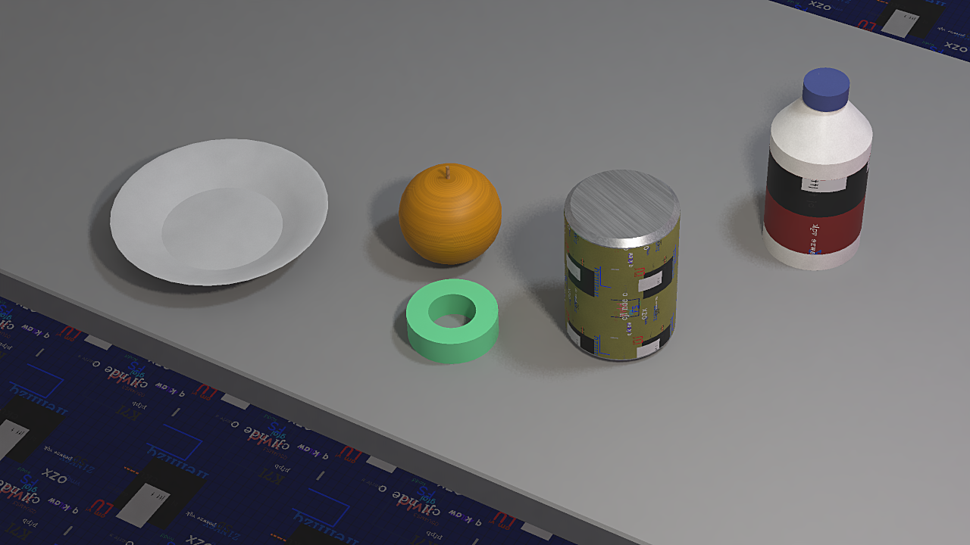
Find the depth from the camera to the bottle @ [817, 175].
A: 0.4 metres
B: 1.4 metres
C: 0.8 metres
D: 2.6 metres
B
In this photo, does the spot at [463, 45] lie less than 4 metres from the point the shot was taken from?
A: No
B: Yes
B
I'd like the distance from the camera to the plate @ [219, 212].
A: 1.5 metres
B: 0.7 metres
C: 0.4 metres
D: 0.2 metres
A
